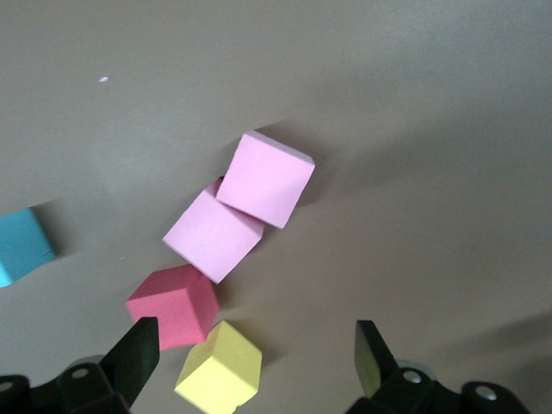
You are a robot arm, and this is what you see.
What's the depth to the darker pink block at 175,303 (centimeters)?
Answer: 30.7 centimeters
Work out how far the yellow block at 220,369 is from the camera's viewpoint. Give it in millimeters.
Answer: 326 millimeters
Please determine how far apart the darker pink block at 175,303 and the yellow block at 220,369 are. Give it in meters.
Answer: 0.082 meters
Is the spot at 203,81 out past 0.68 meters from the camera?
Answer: no
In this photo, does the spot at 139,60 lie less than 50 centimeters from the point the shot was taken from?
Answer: yes
